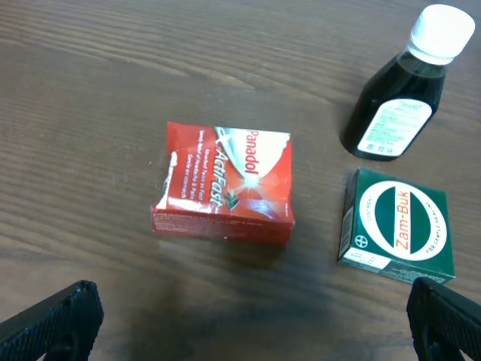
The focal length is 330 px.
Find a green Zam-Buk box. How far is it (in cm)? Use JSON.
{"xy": [395, 232], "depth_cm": 19.8}
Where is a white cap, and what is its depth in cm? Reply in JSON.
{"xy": [443, 28], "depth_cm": 17.9}
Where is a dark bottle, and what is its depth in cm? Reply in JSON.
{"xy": [397, 104], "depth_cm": 21.3}
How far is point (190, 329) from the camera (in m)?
0.181
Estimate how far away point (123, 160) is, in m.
0.238
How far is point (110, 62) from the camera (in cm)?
29.6
